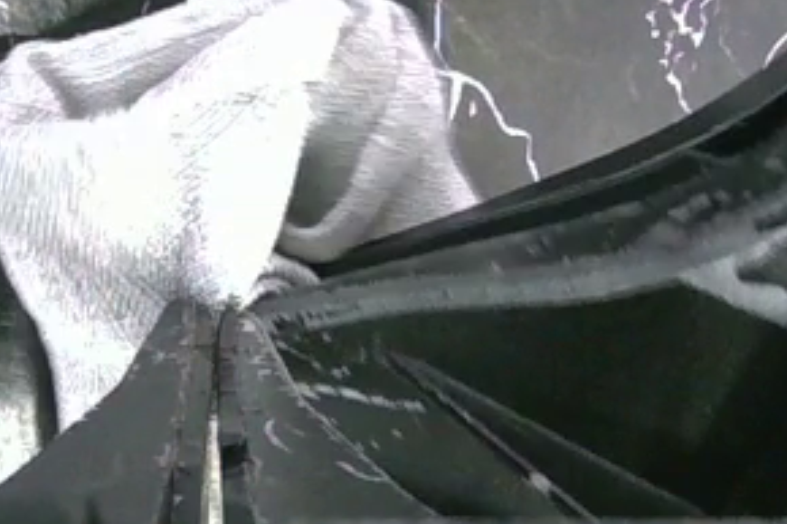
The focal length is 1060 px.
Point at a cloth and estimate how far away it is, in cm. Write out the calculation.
Location: (183, 150)
Edges: (127, 22), (274, 289)
Span in pixels = sqrt((274 - 127)^2 + (289 - 22)^2) = 305 px
Real span: about 4.5 cm
Distance = focal length * real span / span in pixels = 1060 * 4.5 / 305 = 15.6 cm
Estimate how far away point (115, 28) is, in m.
0.158
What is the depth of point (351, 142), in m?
0.158
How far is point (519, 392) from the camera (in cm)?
12.8
